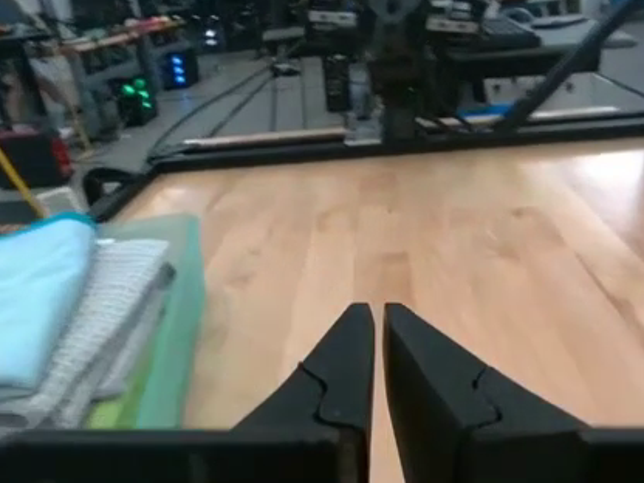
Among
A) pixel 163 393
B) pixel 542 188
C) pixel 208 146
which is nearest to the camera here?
pixel 163 393

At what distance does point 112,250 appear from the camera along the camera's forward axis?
0.347 meters

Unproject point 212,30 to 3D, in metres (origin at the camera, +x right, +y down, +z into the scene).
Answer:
(-1.052, -2.039, 4.842)

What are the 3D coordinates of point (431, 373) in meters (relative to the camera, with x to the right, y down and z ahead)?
(0.016, 0.019, 0.072)

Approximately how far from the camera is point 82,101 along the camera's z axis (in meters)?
3.839

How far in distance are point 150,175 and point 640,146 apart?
26.07 inches

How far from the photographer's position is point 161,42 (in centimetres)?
464.8

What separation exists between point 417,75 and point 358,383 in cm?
65.0

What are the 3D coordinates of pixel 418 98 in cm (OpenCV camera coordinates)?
(13.4, -19.8, 69.1)

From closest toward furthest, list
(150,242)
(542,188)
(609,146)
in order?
1. (150,242)
2. (542,188)
3. (609,146)

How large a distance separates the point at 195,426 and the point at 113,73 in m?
4.540

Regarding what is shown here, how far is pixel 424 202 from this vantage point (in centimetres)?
55.4

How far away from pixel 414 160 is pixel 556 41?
609 millimetres

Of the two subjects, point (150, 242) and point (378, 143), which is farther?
point (378, 143)

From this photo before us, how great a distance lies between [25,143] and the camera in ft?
10.853

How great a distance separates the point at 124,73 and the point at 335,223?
4.413 meters

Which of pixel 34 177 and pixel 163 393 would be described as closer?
pixel 163 393

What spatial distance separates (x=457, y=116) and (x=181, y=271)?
20.49 inches

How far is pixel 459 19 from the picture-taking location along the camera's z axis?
0.517 m

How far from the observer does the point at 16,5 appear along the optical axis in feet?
11.432

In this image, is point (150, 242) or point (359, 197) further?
point (359, 197)

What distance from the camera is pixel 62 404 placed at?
0.724ft

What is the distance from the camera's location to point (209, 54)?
4913mm
